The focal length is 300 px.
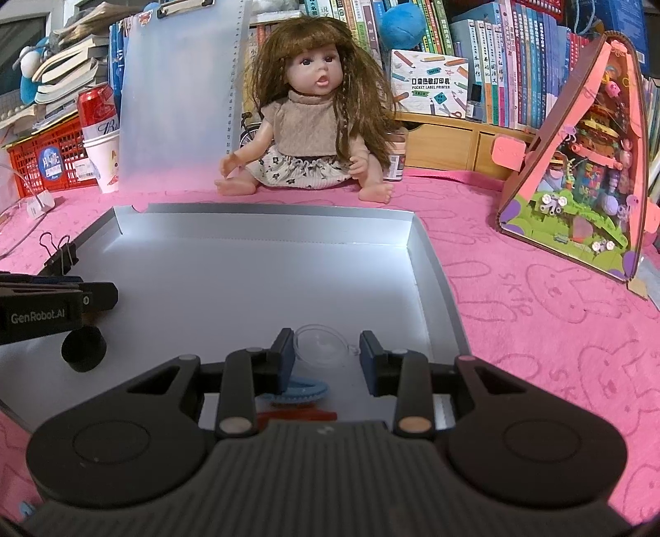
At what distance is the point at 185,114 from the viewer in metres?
0.371

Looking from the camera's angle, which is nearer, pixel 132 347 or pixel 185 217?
pixel 132 347

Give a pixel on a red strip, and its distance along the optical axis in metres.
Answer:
(297, 414), 0.133 metres

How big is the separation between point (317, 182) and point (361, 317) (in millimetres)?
218

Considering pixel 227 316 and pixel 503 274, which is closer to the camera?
pixel 227 316

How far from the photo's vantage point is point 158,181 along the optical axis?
39.9cm

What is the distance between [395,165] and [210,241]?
0.259 meters

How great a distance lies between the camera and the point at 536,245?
10.73 inches

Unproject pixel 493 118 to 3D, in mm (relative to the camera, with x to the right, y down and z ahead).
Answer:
(263, -226, 394)

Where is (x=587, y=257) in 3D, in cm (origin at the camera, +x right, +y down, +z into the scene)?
(27.9, -0.5, 24.1)

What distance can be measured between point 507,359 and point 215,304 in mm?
197

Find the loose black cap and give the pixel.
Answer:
[83, 351]

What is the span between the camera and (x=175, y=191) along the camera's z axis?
0.393 m

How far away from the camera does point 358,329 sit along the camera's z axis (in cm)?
18.7

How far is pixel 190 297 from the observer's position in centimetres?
20.3

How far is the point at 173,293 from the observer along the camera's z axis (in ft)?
0.675

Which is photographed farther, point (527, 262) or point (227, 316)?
point (527, 262)

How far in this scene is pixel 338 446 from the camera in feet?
0.163

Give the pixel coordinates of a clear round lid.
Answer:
[320,345]

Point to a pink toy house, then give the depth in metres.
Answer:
(578, 174), 0.226 metres

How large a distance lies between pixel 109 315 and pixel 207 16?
1.387 ft
